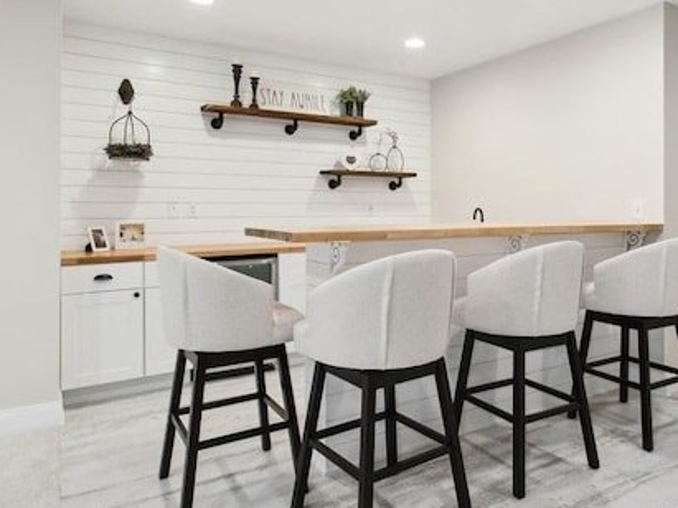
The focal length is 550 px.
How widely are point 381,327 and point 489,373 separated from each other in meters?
1.31

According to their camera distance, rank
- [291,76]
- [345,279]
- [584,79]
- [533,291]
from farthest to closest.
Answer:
1. [291,76]
2. [584,79]
3. [533,291]
4. [345,279]

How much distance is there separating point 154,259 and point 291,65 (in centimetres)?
204

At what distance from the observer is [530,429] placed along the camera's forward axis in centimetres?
288

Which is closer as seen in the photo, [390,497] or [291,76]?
[390,497]

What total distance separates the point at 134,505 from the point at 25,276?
144cm

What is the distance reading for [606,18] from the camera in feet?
11.3

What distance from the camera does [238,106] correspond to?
4.29 meters

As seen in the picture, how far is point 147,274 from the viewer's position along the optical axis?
3682 mm

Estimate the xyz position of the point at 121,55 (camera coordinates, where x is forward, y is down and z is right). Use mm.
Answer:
(4046, -1428, -1538)

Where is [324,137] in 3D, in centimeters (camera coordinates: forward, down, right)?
(486, -103, -12)

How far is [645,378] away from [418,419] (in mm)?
1120

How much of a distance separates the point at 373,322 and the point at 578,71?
292 cm

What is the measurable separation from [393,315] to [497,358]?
1322 millimetres

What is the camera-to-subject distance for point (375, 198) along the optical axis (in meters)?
5.14

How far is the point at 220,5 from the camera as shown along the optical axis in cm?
354

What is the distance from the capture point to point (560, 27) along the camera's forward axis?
12.0ft

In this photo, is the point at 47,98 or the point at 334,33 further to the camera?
the point at 334,33

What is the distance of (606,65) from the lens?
3.51m

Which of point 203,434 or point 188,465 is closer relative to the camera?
point 188,465

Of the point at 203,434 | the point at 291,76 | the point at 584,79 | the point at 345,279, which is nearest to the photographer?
the point at 345,279

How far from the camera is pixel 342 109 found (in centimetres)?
486

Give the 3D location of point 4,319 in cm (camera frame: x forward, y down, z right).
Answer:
(312, 33, -173)
